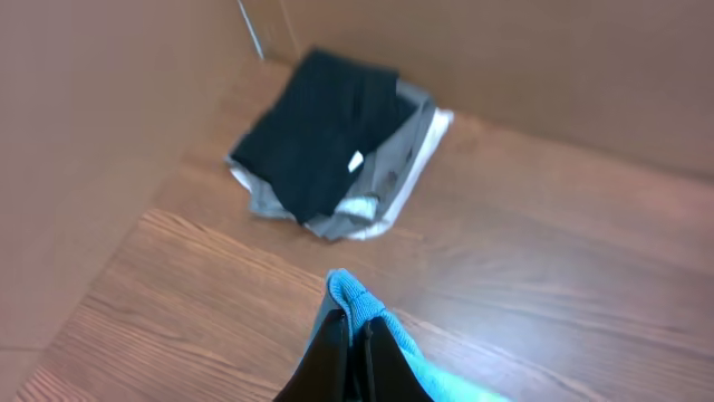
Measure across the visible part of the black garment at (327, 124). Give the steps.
Physical span ≈ 23.1 cm
Edge pixels: (275, 190), (373, 67)
Span in pixels = √((373 - 275)² + (190 - 67)²) = 157 px
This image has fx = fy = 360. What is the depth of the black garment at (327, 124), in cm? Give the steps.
Depth = focal length · physical span / span in pixels = 360 · 23.1 / 157 = 53.0 cm
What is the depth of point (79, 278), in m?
0.560
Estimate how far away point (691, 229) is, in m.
0.550
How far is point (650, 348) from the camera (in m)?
0.486
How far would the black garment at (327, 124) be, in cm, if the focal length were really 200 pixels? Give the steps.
Depth = focal length · physical span / span in pixels = 200 · 23.1 / 157 = 29.4 cm
